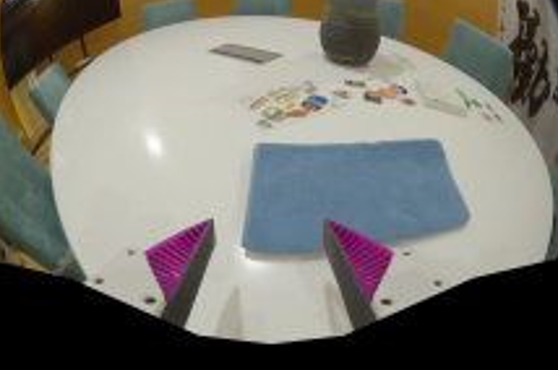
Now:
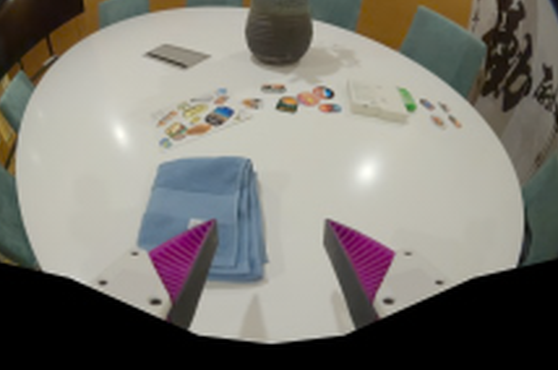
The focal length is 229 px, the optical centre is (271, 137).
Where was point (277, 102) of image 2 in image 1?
[363, 94]
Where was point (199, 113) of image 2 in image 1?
[293, 99]
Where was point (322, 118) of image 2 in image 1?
[403, 109]
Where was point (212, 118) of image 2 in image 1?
[308, 104]
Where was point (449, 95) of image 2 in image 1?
[490, 97]
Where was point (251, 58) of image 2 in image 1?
[324, 58]
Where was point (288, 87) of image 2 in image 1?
[367, 83]
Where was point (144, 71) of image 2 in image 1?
[215, 65]
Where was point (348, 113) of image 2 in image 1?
[422, 106]
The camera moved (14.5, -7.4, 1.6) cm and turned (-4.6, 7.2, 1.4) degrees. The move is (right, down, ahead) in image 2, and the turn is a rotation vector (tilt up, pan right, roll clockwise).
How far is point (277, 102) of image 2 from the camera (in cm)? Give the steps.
Same point in image 1: (363, 94)
Lens distortion: too large to triangulate
Depth ≈ 53.5 cm
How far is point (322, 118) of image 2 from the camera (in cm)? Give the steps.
Same point in image 1: (403, 109)
Lens distortion: too large to triangulate
Depth ≈ 49.8 cm
